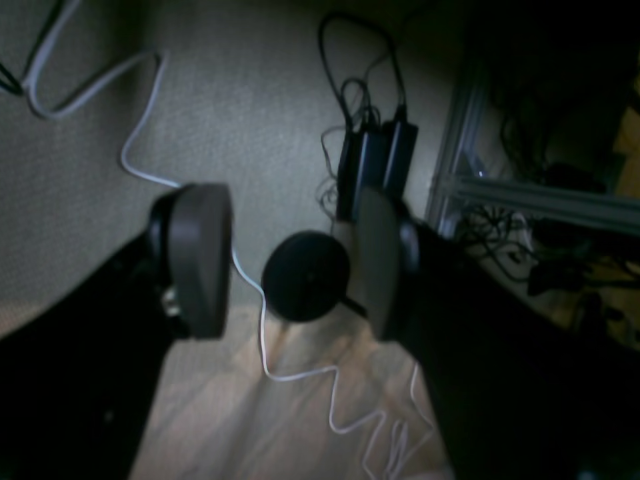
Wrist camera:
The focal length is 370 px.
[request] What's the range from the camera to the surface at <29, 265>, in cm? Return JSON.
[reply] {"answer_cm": 54.3}
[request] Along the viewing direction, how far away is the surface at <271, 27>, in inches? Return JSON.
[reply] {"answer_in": 25.7}
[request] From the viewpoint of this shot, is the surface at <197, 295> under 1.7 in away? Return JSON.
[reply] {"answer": false}
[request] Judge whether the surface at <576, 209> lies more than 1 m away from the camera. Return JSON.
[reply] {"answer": false}
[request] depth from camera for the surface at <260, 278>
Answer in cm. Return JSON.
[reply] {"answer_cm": 77.2}
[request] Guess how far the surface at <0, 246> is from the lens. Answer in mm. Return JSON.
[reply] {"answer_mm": 516}
